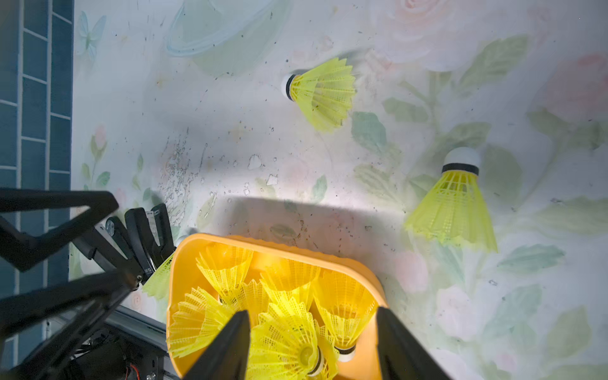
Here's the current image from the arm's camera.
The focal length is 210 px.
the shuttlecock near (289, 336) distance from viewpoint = 8.2 in
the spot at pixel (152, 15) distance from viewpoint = 14.2 in
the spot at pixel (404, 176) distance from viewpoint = 8.5 in
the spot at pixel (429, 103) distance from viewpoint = 8.2 in
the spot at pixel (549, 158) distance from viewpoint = 6.9 in
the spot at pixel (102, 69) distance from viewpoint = 16.4 in
